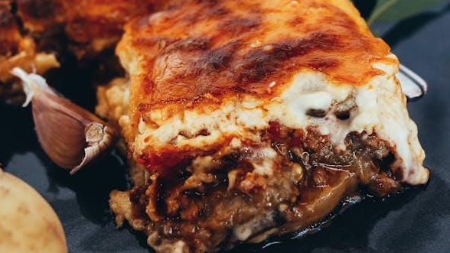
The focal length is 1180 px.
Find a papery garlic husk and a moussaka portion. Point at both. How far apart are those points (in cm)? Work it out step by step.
Papery garlic husk: at (64, 124), depth: about 34.5 cm
Moussaka portion: at (252, 118), depth: about 32.0 cm
Difference across the image: about 5.4 cm
Depth difference = 34.5 - 32.0 = 2.5 cm
Straight-line distance = sqrt(difference across the image^2 + depth difference^2) = sqrt(5.4^2 + 2.5^2) = 6.0 cm
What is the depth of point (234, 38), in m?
0.338
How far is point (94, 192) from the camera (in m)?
0.338
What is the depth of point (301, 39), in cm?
33.1
